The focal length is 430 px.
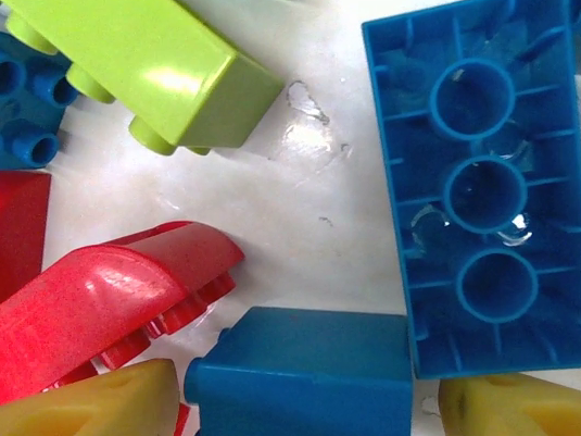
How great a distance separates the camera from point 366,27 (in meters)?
0.071

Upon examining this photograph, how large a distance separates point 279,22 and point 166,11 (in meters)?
0.034

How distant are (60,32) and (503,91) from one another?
0.250 feet

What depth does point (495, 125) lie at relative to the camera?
0.220 feet

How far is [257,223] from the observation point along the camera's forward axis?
0.343 feet

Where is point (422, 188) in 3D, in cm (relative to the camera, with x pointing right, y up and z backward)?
(2.6, 0.6, -8.3)

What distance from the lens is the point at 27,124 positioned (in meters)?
0.104

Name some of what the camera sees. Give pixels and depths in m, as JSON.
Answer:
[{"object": "long lime brick", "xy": [123, 45], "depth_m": 0.073}, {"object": "overturned blue brick", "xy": [491, 182], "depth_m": 0.077}]

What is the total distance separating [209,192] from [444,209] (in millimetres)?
57

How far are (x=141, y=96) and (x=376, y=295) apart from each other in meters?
0.065

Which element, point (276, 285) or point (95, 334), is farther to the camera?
point (276, 285)

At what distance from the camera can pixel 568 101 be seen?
6.5 centimetres

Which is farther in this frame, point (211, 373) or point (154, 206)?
point (154, 206)

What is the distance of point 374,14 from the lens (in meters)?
0.092

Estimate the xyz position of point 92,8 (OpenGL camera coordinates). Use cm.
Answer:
(-3.4, 3.6, -7.3)

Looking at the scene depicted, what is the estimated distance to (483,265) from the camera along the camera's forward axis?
0.078 meters

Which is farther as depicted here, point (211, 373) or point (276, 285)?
point (276, 285)

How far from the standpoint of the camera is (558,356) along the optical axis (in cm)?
6.9
